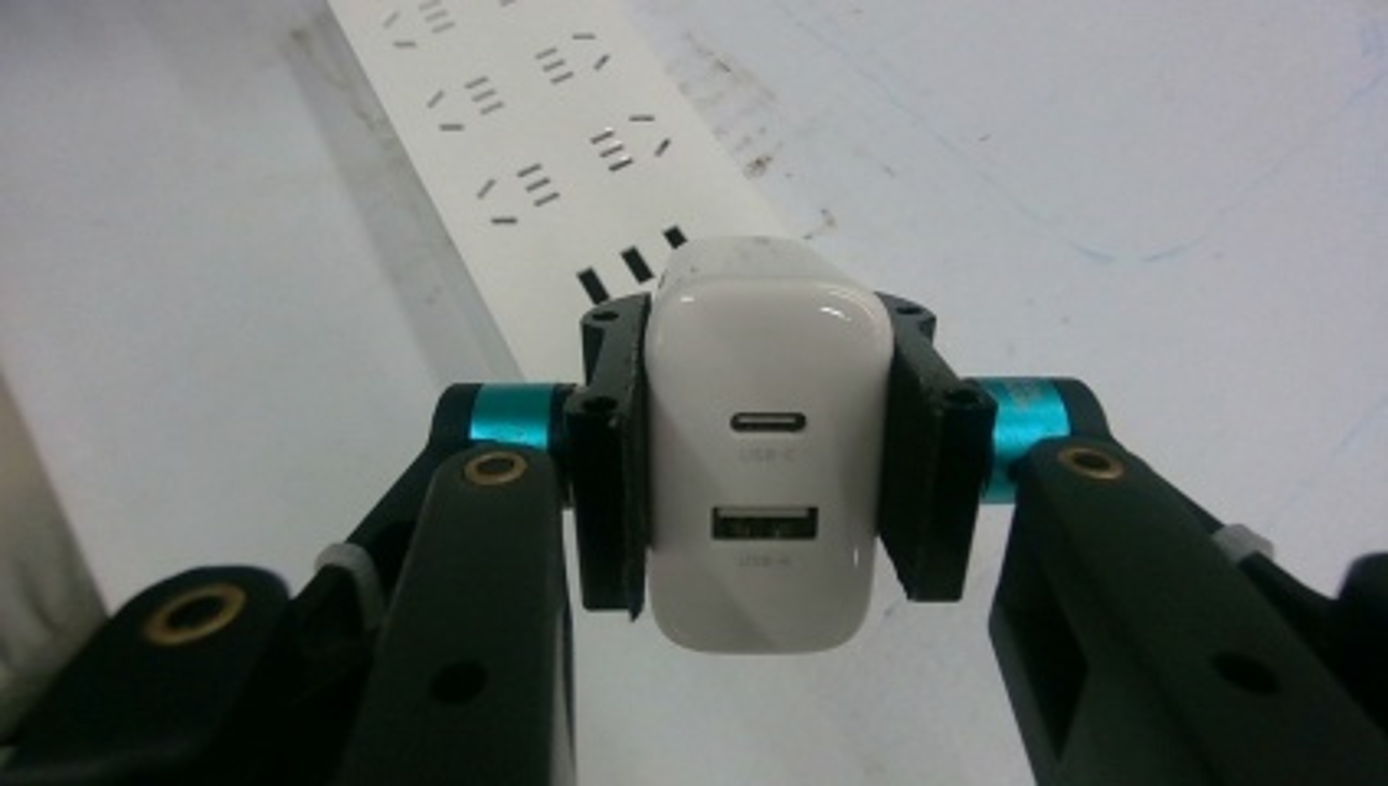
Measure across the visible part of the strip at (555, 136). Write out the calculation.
Actual size ≈ 8.4 cm
Edge pixels: (434, 201), (666, 79)
Apparent size = √((666 - 434)² + (201 - 79)²) = 262 px
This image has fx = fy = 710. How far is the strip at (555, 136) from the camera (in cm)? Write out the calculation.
Distance from the camera = focal length · actual size / apparent size = 710 · 8.4 / 262 = 22.8 cm
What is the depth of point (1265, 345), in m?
0.224
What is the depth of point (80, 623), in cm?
19.8
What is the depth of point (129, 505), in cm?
21.0
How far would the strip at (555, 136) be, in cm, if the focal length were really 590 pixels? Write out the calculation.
Distance from the camera = focal length · actual size / apparent size = 590 · 8.4 / 262 = 18.9 cm
